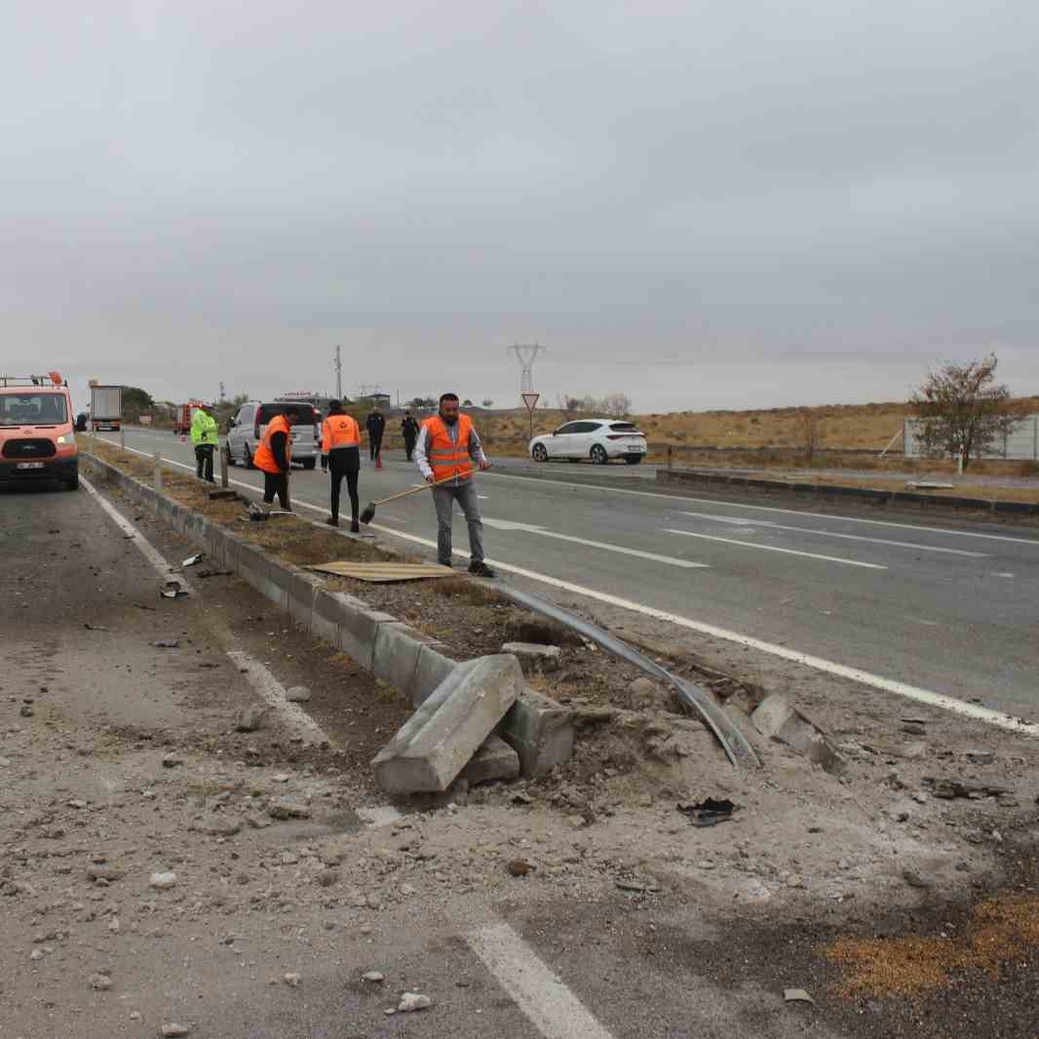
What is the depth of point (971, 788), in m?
4.656
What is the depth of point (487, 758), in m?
4.910
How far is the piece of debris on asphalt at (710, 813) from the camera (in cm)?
443.8
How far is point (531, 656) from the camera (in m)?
6.246
